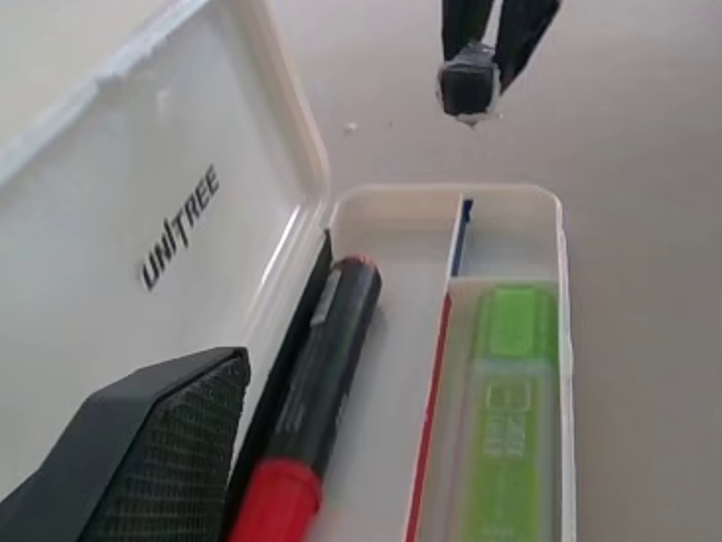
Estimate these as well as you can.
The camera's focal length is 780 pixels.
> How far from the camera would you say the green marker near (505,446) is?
Approximately 0.189 m.
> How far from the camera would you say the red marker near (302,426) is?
Approximately 0.199 m.
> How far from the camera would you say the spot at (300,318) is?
Approximately 0.239 m.
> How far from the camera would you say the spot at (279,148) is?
Approximately 0.261 m.
